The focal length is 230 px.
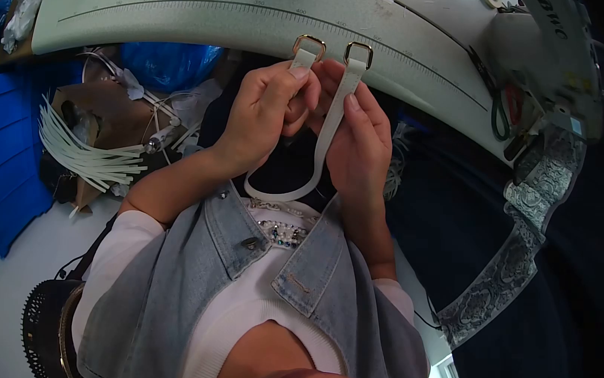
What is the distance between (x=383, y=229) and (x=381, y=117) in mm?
163

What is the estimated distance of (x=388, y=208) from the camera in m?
1.113

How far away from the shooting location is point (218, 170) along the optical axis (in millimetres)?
205

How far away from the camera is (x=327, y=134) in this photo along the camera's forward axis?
0.748ft

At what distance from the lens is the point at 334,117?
213 millimetres

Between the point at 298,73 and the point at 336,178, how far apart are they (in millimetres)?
119

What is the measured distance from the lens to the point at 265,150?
0.186 metres

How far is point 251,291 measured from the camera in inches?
7.99

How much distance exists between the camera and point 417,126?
80.3cm

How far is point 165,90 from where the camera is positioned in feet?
2.599

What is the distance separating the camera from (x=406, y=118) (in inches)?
30.46

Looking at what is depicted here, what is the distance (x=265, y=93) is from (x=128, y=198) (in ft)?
0.813

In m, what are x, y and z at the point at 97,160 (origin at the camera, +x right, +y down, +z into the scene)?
(-0.711, -0.100, 0.560)

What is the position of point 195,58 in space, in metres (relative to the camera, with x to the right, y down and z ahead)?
(-0.386, -0.489, 0.687)

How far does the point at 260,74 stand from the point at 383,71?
0.174m

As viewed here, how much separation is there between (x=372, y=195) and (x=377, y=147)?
0.183 feet

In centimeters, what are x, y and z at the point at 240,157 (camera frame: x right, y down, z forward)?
(-5.1, -2.6, 18.6)

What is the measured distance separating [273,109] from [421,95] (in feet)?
0.770
